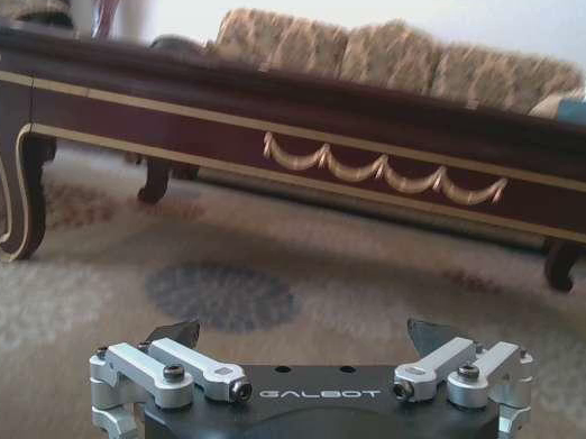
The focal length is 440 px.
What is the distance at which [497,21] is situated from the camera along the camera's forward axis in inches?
103.52

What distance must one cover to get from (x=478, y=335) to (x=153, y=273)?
80.1 cm

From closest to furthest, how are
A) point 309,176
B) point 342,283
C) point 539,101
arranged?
point 309,176 < point 342,283 < point 539,101

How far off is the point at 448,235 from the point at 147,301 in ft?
5.114

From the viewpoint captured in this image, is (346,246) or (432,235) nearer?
(346,246)

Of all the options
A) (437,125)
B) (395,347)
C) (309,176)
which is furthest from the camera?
(395,347)

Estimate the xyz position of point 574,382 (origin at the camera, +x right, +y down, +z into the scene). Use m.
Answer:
(0.589, 0.342, 0.921)

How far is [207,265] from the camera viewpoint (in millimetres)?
1175

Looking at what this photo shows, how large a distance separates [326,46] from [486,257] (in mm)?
1465

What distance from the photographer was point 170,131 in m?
0.860

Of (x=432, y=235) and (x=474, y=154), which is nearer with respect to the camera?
(x=474, y=154)

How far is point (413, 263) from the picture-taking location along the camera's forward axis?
1538 millimetres

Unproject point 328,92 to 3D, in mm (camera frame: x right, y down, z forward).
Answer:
(62, -225, 783)

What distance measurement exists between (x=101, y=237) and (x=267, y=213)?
756 millimetres

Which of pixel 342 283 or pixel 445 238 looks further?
pixel 445 238

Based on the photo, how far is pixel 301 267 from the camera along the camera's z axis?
1.289 metres

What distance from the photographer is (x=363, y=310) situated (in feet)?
3.527

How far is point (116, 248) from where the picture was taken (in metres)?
1.162

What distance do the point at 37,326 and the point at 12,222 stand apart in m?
0.314

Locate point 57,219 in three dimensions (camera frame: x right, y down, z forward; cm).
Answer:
(-70.6, 0.0, 130.0)

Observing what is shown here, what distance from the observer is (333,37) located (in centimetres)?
251.2

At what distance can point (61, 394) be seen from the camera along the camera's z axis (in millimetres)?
610

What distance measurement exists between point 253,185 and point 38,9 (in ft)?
3.565
